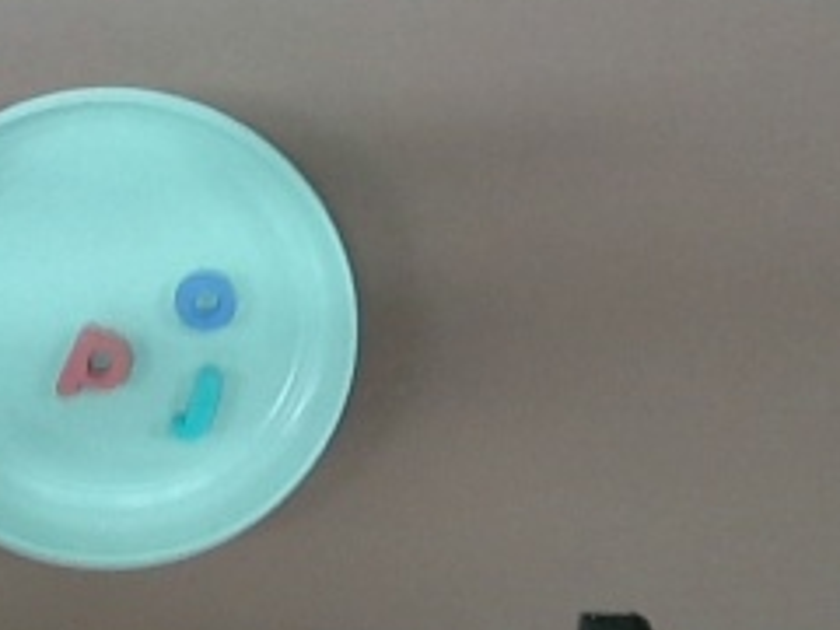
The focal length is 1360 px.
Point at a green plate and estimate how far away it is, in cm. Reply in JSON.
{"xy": [64, 218], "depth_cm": 55.7}
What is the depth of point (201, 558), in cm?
58.9
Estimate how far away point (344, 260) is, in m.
0.543
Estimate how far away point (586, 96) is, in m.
0.570
